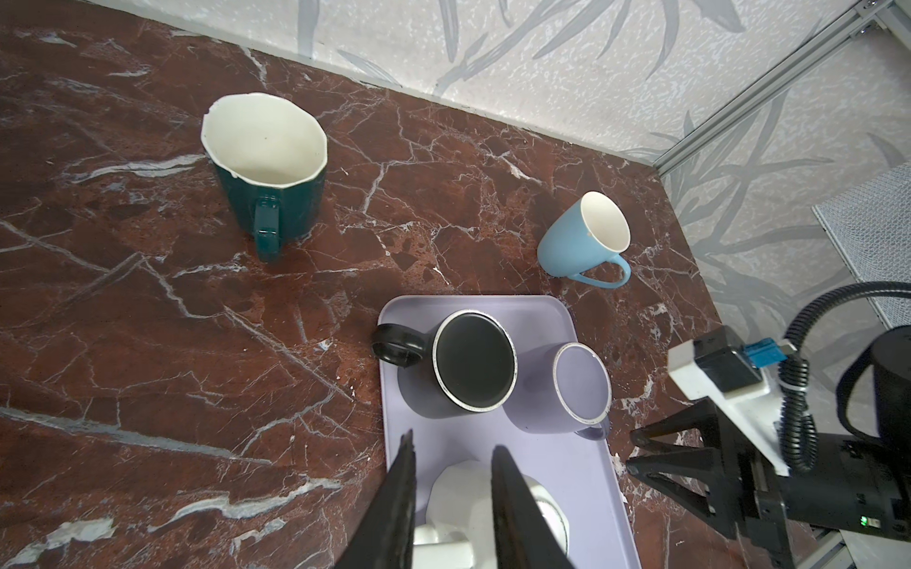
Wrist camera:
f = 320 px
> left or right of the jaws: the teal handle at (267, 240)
Left
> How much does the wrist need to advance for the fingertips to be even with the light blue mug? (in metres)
0.312 meters
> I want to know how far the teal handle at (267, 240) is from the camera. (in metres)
0.235 meters
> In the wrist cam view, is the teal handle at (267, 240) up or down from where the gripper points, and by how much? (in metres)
Up: 0.008 meters
